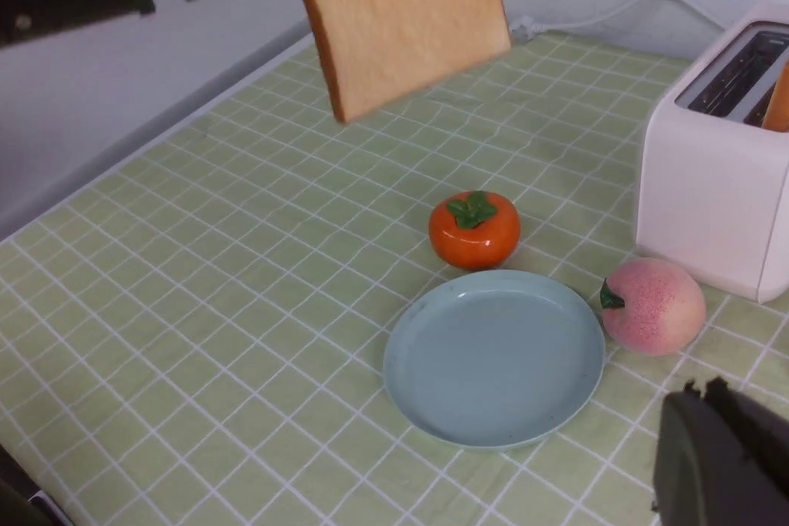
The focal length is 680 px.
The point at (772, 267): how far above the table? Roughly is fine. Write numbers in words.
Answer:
Six centimetres.
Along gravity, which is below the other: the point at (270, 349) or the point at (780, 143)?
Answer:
The point at (270, 349).
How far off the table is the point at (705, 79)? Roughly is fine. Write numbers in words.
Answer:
Seventeen centimetres.
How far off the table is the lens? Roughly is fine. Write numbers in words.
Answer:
Forty-six centimetres.
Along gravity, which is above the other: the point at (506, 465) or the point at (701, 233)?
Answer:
The point at (701, 233).
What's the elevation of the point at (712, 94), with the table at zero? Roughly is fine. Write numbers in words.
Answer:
Sixteen centimetres.
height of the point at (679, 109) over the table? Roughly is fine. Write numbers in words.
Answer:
Seventeen centimetres.
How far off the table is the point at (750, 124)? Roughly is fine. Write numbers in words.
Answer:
Sixteen centimetres.
